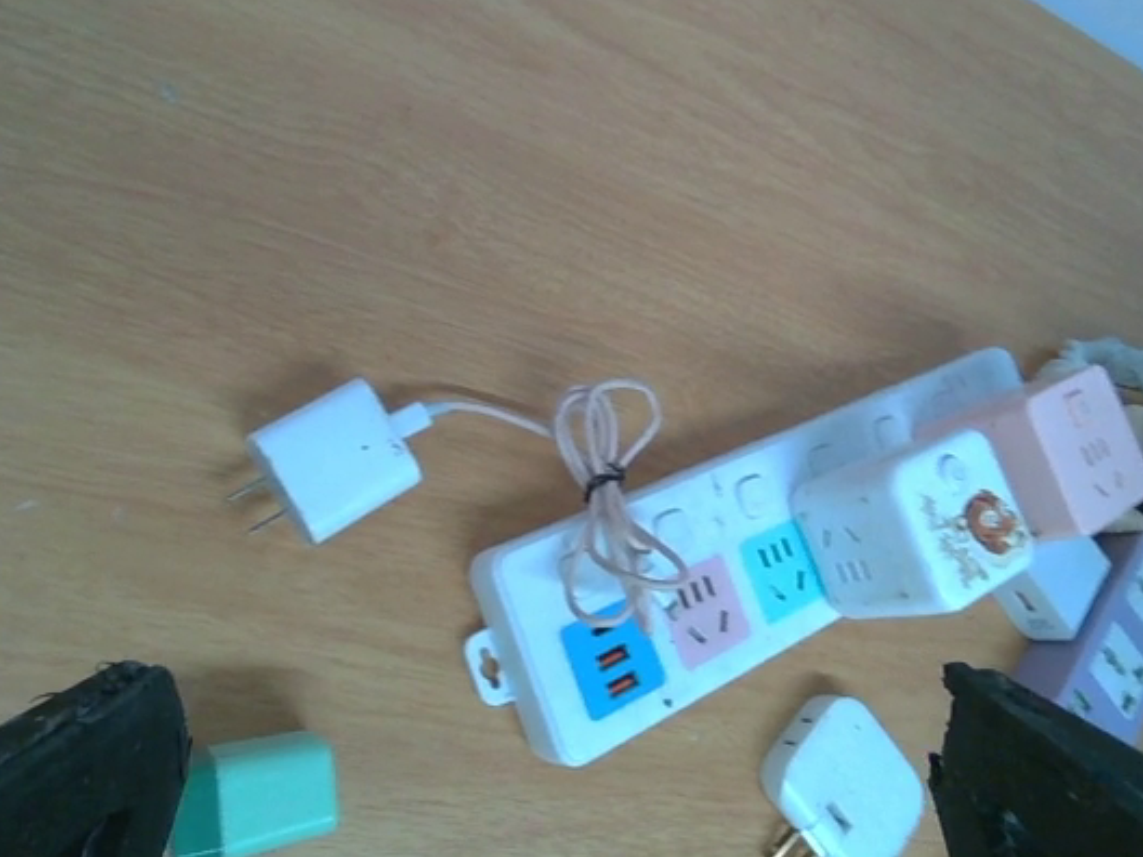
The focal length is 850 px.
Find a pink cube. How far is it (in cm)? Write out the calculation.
Location: (1063, 440)
Edge pixels: (1011, 394), (1073, 534)
Span in pixels = √((1073 − 1011)² + (534 − 394)²) = 153 px
Real span ≈ 6.0 cm
Distance from the camera = focal length × real span ÷ span in pixels = 850 × 6.0 ÷ 153 = 33.3 cm
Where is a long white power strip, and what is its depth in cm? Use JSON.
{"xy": [587, 689], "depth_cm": 29.1}
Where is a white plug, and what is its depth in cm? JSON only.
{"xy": [847, 793], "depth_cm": 34.1}
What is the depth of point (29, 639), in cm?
25.3
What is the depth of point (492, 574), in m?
0.29
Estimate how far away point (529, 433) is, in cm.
33.8
